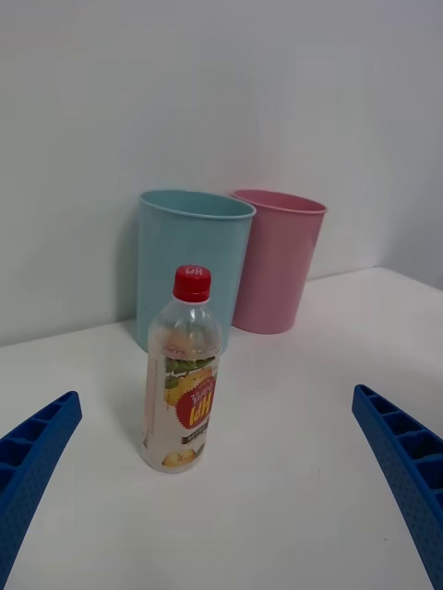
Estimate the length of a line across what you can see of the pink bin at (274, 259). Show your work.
Real span ≈ 26.7 cm
Edges: (279, 192), (279, 333)
Span in the image = 333 - 192 = 141 px
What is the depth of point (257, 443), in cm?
40.7
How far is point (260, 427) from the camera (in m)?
0.431
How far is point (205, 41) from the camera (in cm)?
50.9
